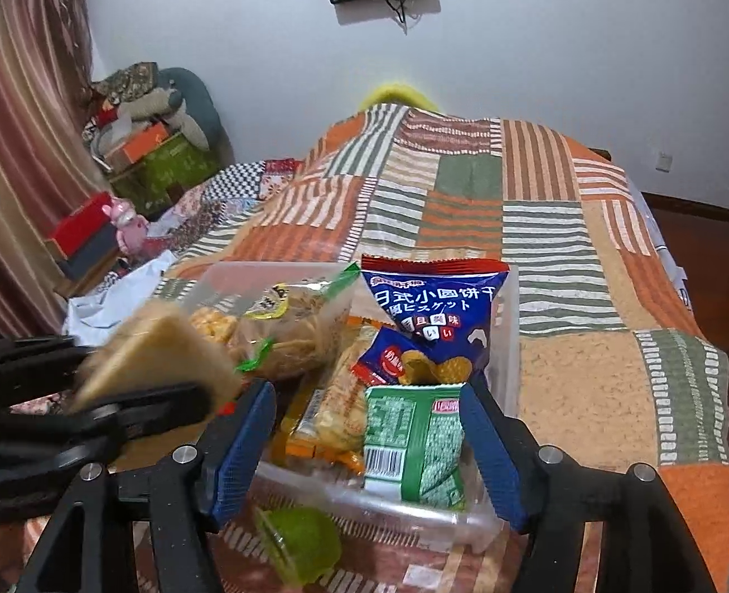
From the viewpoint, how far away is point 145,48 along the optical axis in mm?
1229

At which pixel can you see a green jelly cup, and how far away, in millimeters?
(300, 552), 137 millimeters

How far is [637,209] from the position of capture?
38.5 centimetres

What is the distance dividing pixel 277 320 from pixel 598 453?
0.210m

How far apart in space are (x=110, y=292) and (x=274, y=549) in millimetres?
862

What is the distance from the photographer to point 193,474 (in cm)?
6.9

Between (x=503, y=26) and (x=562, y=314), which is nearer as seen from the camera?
(x=562, y=314)

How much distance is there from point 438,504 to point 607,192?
19.72 inches

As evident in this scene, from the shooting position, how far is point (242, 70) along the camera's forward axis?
130.3 cm

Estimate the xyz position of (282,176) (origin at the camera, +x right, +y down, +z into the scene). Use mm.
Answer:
(-243, -357, 961)

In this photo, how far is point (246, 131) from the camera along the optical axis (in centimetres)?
155.0

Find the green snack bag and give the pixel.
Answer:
(412, 446)

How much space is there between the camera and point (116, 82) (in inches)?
48.97

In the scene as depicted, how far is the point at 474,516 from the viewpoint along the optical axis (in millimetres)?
103

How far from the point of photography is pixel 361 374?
7.58 inches

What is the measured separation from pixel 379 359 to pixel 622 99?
1570 millimetres

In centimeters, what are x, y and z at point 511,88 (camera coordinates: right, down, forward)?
(59.2, -84.5, 112.2)

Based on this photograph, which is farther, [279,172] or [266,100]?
[266,100]

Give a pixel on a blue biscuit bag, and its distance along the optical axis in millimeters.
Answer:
[431, 301], 179 millimeters

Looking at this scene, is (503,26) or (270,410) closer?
(270,410)
